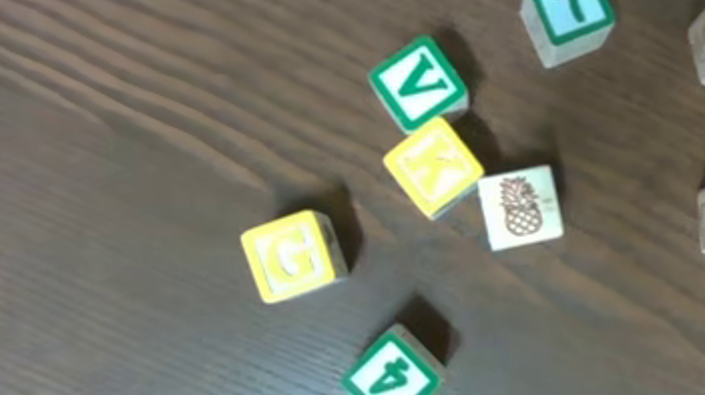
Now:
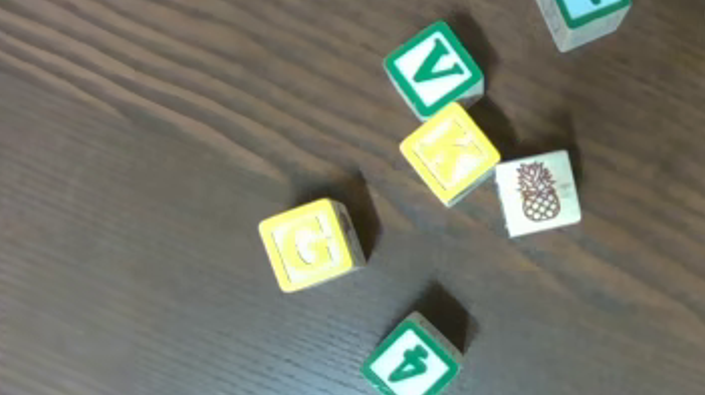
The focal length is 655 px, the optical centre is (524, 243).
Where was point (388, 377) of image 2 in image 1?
[369, 389]
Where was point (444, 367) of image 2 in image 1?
[425, 380]
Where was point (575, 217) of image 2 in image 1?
[557, 232]
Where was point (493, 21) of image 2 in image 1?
[478, 36]
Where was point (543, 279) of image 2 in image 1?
[525, 293]
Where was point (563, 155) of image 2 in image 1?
[546, 170]
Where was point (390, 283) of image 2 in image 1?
[372, 295]
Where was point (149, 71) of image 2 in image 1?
[134, 80]
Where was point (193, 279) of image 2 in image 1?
[175, 289]
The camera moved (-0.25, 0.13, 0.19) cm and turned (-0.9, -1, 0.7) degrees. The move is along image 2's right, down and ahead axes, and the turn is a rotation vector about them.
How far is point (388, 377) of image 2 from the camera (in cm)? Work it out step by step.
In image 1: (369, 389)
Lens distortion: small
Corrected for the turn = (369, 389) rotated by (0.9, 1, -0.7) degrees = (383, 379)
Shift in x = 383 - 388 = -5 px, too small to triangulate
Depth by eye ≈ 26.0 cm
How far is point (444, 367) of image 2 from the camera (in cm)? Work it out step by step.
In image 1: (425, 380)
Lens distortion: small
Corrected for the turn = (425, 380) rotated by (0.9, 1, -0.7) degrees = (439, 370)
Shift in x = 439 - 444 = -5 px, too small to triangulate
Depth by eye ≈ 26.1 cm
